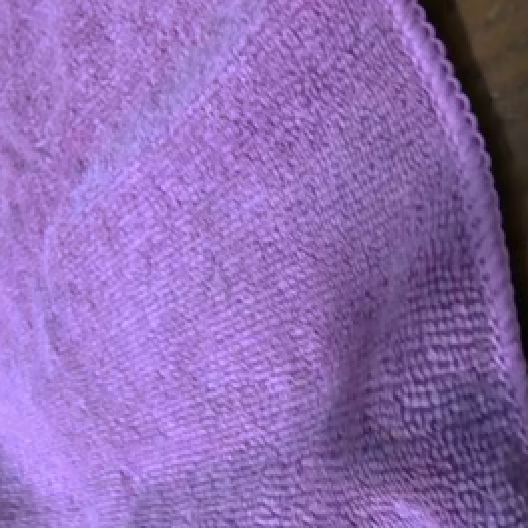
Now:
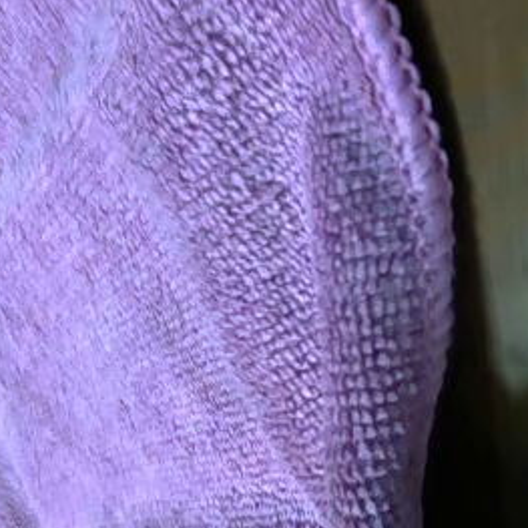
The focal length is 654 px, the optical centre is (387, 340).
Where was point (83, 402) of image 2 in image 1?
[118, 375]
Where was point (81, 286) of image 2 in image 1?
[139, 268]
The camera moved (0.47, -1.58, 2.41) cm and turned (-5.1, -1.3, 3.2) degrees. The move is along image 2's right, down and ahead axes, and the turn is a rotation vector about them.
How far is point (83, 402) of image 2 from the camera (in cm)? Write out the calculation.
Match in image 1: (118, 375)
Lens distortion: small
Without the rotation = (118, 375) rotated by (5.1, 1.3, -3.2) degrees = (136, 331)
Parallax in y = 331 - 402 = -71 px
Pixels from centre = 331 - 340 = -9 px
Depth = (focal length * move down - pixels from centre * move ahead) / parallax = (654 * (-1.58) - (-9) * 2.41) / (-71) = (-1033.32 - (-21.69)) / (-71) = -1011.63 / (-71) = 14.2 cm
